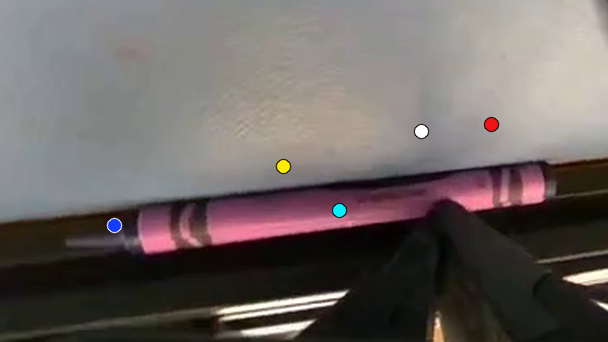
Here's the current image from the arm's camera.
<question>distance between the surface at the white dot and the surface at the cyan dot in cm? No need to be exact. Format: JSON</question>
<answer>{"result_cm": 2}</answer>
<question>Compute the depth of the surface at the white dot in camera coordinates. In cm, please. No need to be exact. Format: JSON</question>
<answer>{"result_cm": 9}</answer>
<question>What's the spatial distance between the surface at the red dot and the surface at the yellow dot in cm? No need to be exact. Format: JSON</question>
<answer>{"result_cm": 4}</answer>
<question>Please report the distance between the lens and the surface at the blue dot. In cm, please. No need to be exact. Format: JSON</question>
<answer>{"result_cm": 10}</answer>
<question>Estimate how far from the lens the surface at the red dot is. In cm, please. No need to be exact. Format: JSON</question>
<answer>{"result_cm": 9}</answer>
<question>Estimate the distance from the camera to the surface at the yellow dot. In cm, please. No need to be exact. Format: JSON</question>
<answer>{"result_cm": 10}</answer>
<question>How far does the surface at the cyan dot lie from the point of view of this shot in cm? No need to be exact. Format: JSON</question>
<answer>{"result_cm": 10}</answer>
